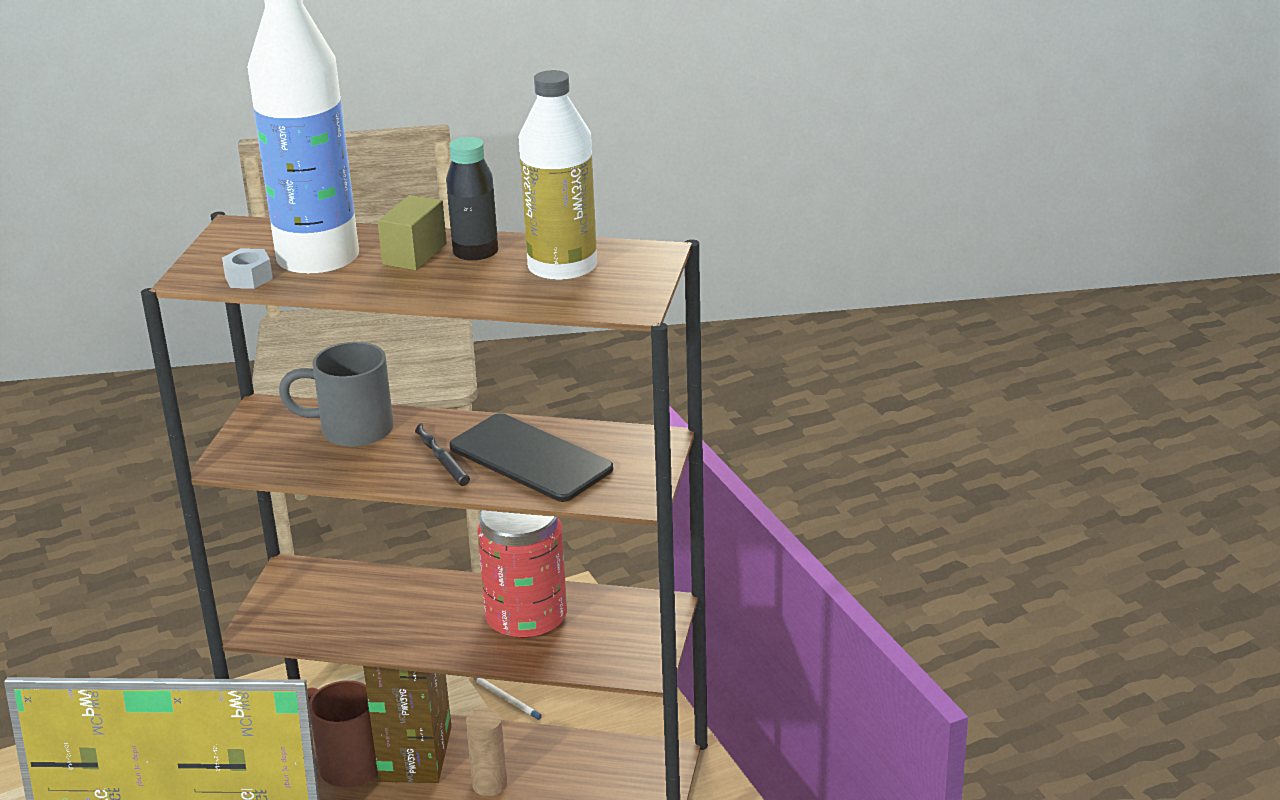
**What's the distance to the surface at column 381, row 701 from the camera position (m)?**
~1.92 meters

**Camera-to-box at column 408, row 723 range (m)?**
~1.93 meters

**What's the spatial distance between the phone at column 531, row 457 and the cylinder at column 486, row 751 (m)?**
~0.36 meters

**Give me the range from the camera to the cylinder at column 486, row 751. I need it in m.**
~1.92 meters

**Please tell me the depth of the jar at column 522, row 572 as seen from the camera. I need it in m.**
~1.81 meters

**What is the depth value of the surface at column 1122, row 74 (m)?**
~4.54 meters

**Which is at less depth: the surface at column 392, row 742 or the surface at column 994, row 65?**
The surface at column 392, row 742

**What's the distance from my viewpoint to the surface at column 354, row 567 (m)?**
~1.97 meters

